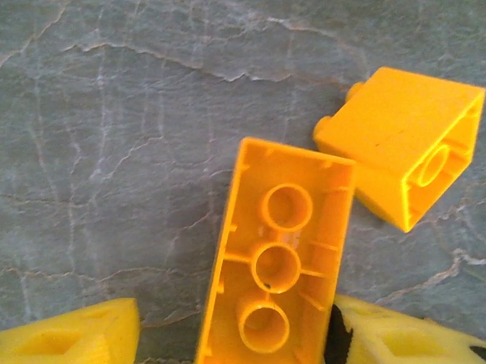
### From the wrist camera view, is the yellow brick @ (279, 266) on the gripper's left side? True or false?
false

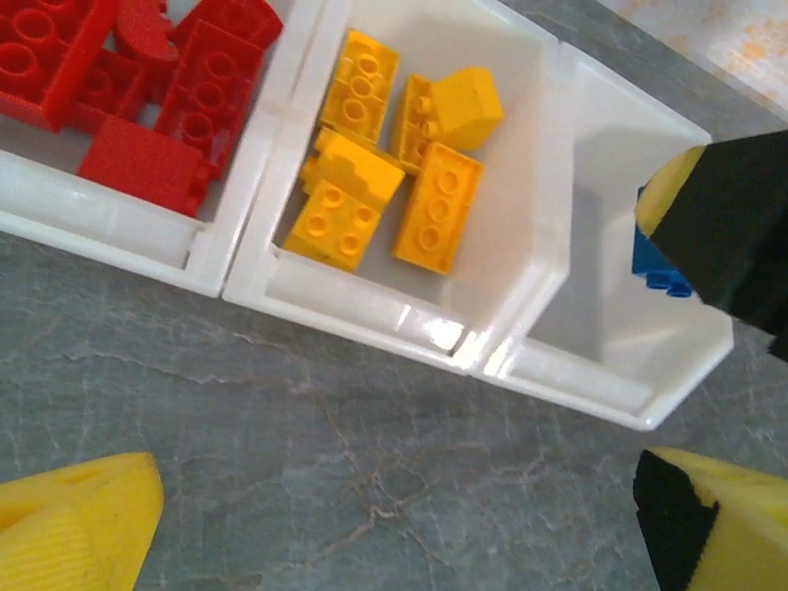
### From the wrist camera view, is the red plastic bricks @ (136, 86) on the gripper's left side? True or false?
true

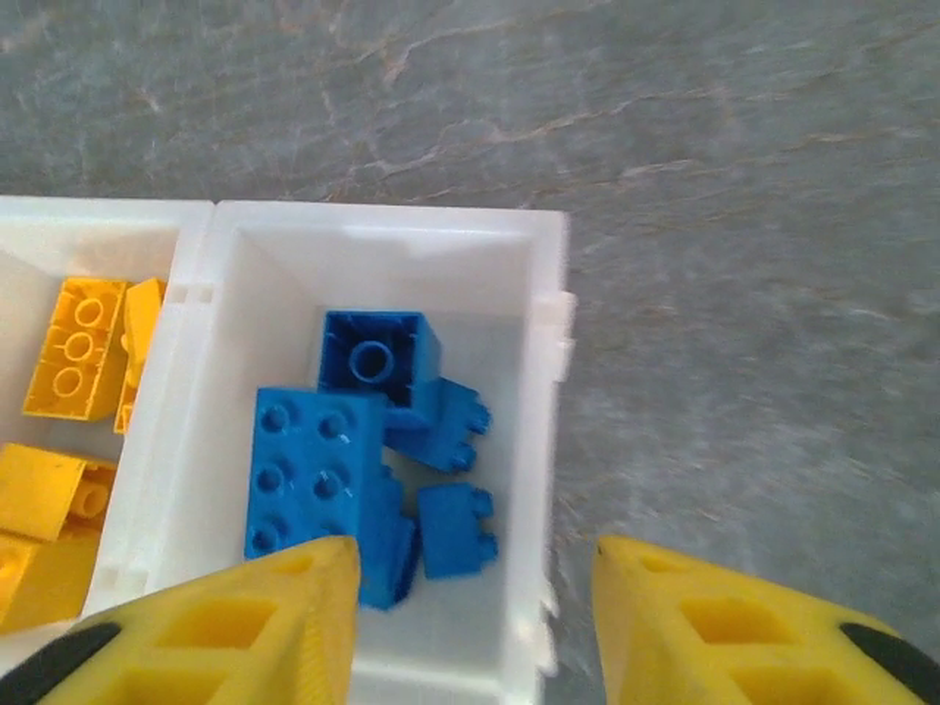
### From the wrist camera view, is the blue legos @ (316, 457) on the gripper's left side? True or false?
true

